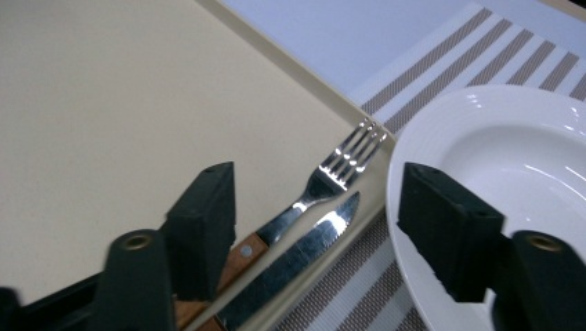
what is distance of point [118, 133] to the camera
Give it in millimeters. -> 202 mm
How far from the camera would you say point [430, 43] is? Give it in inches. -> 11.2 in
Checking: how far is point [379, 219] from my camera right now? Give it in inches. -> 7.4 in
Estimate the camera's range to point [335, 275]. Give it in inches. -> 6.7 in
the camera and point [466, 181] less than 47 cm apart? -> yes
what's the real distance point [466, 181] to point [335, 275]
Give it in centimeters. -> 11.0 cm
